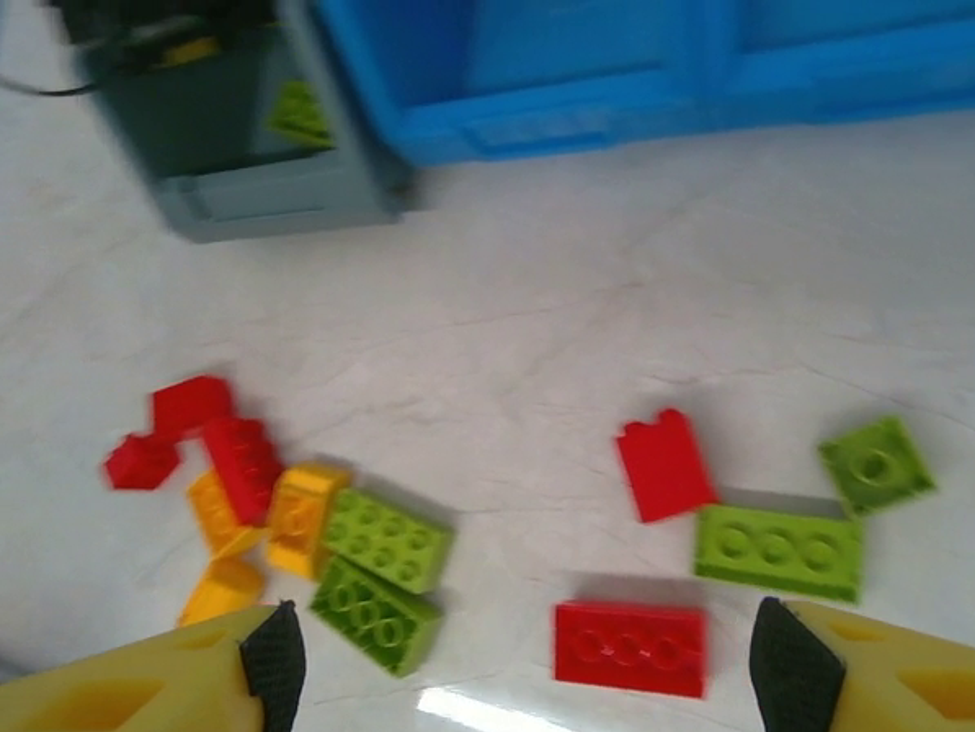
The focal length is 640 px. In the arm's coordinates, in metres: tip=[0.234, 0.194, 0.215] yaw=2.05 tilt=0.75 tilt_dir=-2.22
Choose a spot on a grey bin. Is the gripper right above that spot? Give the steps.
Grey bin: pixel (222, 178)
Spot straight below the gripper: (695, 562)
Error right in the picture: about -0.229 m
Error up in the picture: about 0.203 m
Picture right, in the arm's axes = (cos(yaw), sin(yaw)) = (cos(2.05), sin(2.05)) = (-0.461, 0.887)
Picture up, in the arm's axes = (-sin(yaw), cos(yaw)) = (-0.887, -0.461)
Move = error right * picture right + error up * picture up = -0.229 * (-0.461, 0.887) + 0.203 * (-0.887, -0.461) = (-0.074, -0.297) m
New position = tip + move = (0.234, 0.194) + (-0.074, -0.297) = (0.160, -0.103) m
Length of the move = sqrt((-0.074)^2 + (-0.297)^2) = 0.306 m
Lined up (within 0.02 m)? 0.306 >= 0.02, so no
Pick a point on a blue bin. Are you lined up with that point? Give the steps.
Blue bin: pixel (463, 80)
Spot straight below the gripper: (695, 562)
Error right in the picture: about -0.107 m
Error up in the picture: about 0.260 m
Picture right, in the arm's axes = (cos(yaw), sin(yaw)) = (cos(2.05), sin(2.05)) = (-0.461, 0.887)
Picture up, in the arm's axes = (-sin(yaw), cos(yaw)) = (-0.887, -0.461)
Move = error right * picture right + error up * picture up = -0.107 * (-0.461, 0.887) + 0.260 * (-0.887, -0.461) = (-0.181, -0.215) m
New position = tip + move = (0.234, 0.194) + (-0.181, -0.215) = (0.053, -0.021) m
Length of the move = sqrt((-0.181)^2 + (-0.215)^2) = 0.281 m
Lined up (within 0.02 m)? 0.281 >= 0.02, so no
